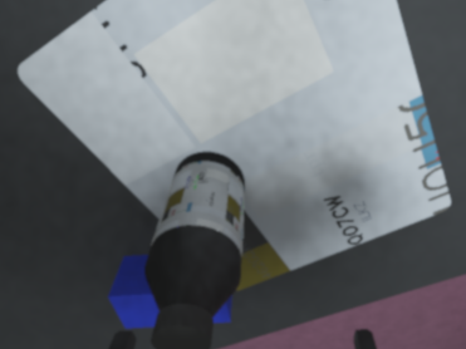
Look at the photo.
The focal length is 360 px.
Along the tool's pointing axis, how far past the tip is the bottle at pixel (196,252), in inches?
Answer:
2.6 inches
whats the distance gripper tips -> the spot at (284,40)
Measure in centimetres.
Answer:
18.3 centimetres
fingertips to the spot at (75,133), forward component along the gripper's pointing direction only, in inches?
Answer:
6.6 inches
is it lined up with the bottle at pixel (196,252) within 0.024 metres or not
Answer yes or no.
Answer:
no
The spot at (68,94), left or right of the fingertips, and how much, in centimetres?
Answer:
12.7 centimetres to the left
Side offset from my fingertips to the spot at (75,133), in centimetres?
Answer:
13.2 centimetres to the left
